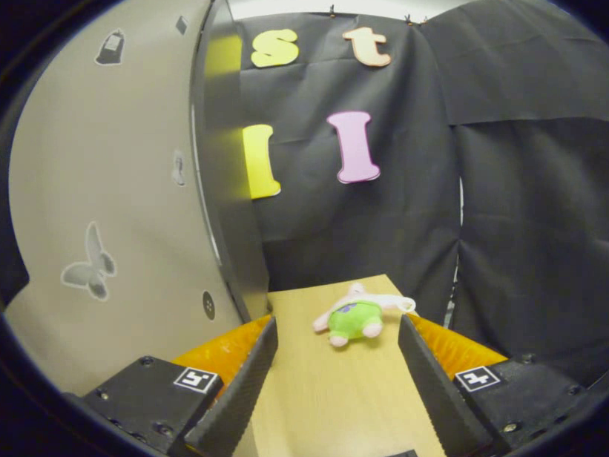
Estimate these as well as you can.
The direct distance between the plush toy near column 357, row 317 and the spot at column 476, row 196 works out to 62 cm.
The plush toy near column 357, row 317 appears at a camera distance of 40 cm.
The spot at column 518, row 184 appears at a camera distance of 48 cm.
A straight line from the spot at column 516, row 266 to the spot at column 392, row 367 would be 59 cm long.
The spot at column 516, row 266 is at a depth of 53 cm.
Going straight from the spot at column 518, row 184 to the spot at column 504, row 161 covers 9 cm.
